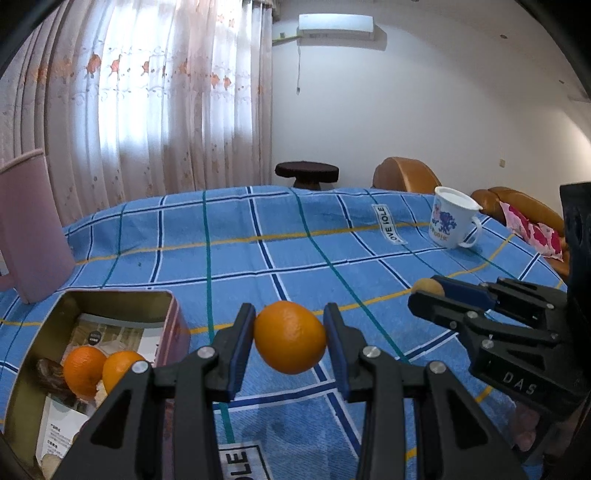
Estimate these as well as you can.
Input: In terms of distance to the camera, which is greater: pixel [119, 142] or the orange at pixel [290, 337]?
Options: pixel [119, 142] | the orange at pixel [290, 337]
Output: pixel [119, 142]
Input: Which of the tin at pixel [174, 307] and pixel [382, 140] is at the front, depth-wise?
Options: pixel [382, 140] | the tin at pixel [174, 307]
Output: the tin at pixel [174, 307]
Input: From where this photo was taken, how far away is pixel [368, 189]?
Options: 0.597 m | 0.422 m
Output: 0.422 m
